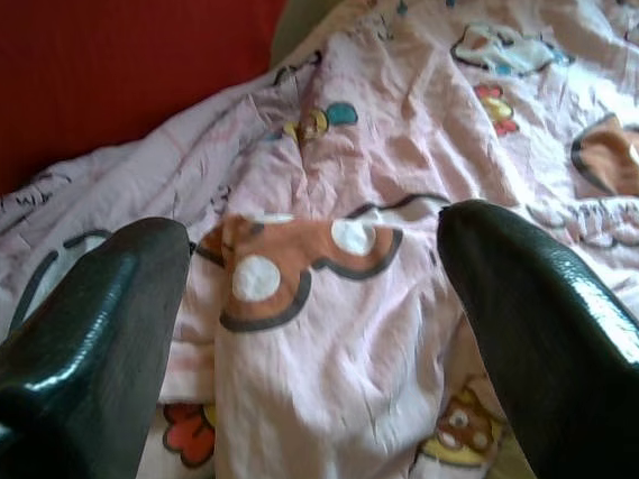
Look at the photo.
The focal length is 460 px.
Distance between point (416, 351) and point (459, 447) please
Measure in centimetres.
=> approximately 7.4 cm
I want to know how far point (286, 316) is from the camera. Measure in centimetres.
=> approximately 33.9 cm
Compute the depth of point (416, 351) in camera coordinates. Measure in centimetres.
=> approximately 33.9 cm
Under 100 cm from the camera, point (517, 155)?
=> yes
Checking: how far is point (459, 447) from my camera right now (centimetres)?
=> approximately 33.0 cm
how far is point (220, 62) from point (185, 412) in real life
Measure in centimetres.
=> approximately 46.7 cm
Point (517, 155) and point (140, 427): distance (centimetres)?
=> approximately 57.9 cm
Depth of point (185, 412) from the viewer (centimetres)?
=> approximately 34.0 cm
